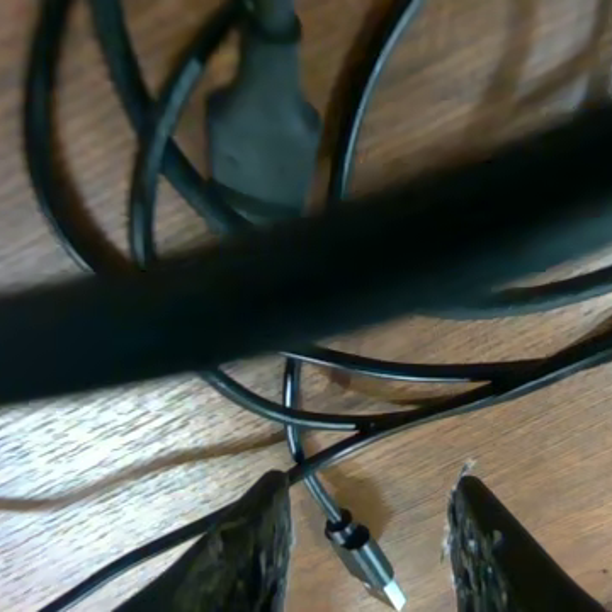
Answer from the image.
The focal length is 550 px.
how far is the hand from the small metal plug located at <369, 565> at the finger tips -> Around 0.056 m, I'd say.
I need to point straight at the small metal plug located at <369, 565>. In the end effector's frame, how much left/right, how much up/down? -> The gripper should go 0.003 m to the left and 0.049 m down.
